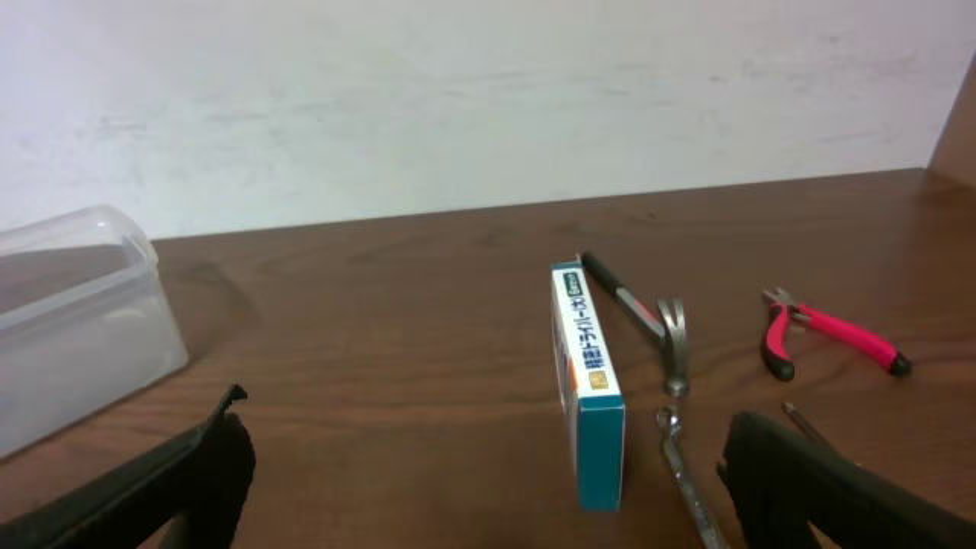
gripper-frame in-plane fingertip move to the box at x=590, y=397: 0.05 m to the right, then 0.07 m down
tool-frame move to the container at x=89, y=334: 0.27 m to the left, then 0.11 m down, then 0.21 m forward
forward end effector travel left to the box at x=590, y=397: 0.11 m
